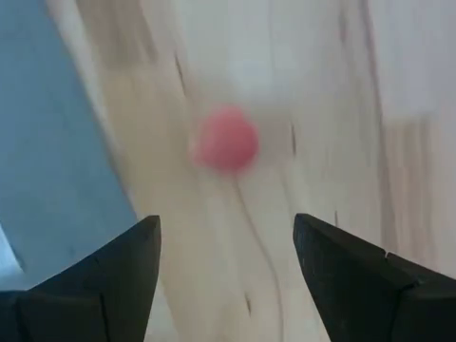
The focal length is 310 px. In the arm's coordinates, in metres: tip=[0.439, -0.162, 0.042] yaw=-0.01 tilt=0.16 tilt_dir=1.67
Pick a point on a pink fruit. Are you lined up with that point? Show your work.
Pink fruit: at (227, 140)
Where the gripper would land: (220, 188)
Error right in the image ≈ 0.004 m
Error up in the image ≈ 0.025 m
Image right, in the arm's axes = (cos(yaw), sin(yaw)) = (cos(-0.01), sin(-0.01)) = (1.000, -0.010)
Image up, in the arm's axes = (-sin(yaw), cos(yaw)) = (0.010, 1.000)
Move = error right * image right + error up * image up = 0.004 * (1.000, -0.010) + 0.025 * (0.010, 1.000) = (0.004, 0.025) m
New position = tip + move = (0.439, -0.162) + (0.004, 0.025) = (0.443, -0.137) m
Distance to move = sqrt(0.004^2 + 0.025^2) = 0.025 m
Lined up (within 0.02 m)? 0.025 >= 0.02, so no
